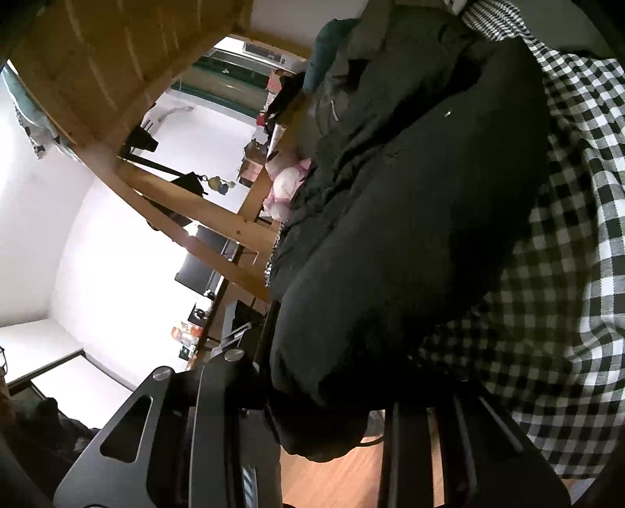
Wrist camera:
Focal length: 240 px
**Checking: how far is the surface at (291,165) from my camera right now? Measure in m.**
Around 0.798 meters

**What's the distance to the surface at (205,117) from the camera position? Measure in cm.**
Around 199.0 centimeters

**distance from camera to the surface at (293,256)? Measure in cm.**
Around 38.3 centimeters

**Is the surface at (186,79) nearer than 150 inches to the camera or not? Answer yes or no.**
Yes

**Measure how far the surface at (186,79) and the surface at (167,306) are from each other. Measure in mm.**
Around 2200 millimeters

